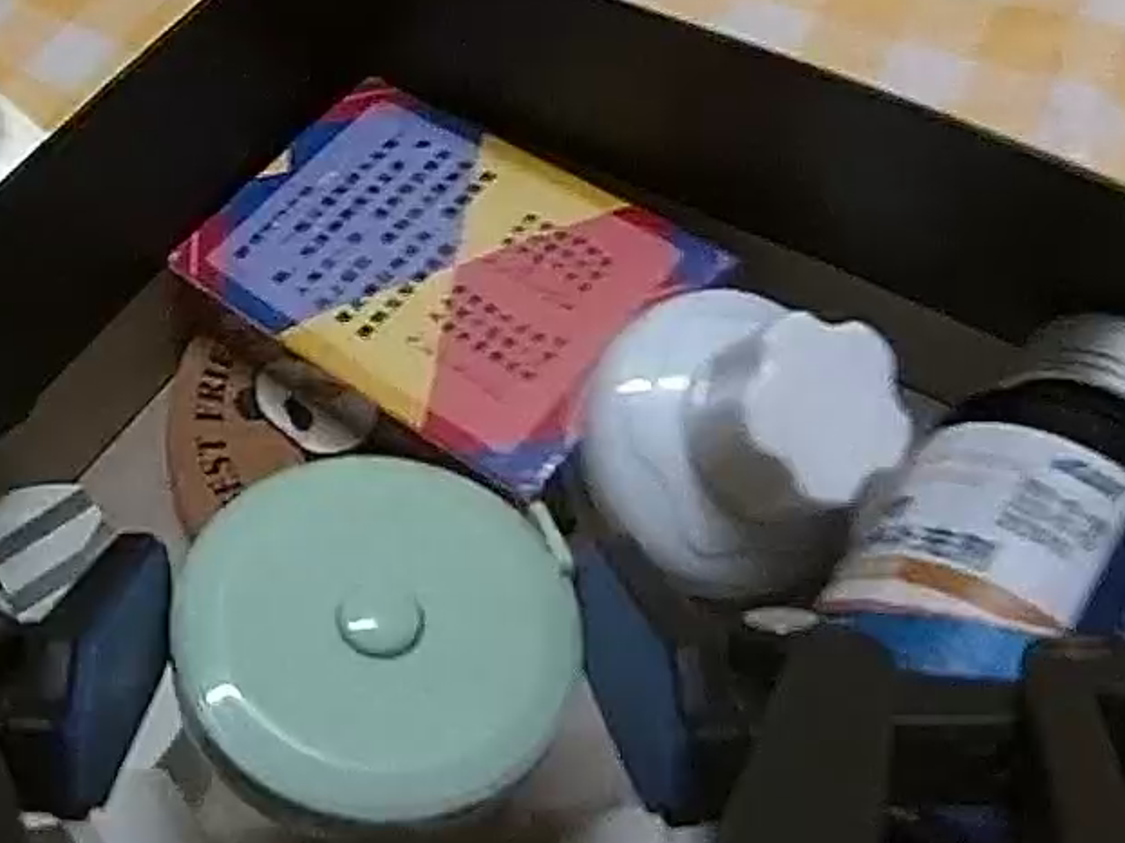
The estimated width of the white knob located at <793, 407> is 3.3cm.
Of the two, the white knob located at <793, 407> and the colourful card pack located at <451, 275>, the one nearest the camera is the white knob.
